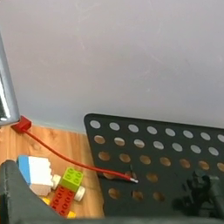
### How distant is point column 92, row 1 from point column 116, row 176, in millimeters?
329

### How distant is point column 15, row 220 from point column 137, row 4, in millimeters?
706

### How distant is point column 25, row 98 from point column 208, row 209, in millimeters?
423

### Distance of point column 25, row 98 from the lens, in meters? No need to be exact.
0.83

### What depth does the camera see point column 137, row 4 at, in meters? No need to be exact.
0.74

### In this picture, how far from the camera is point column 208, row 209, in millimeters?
735

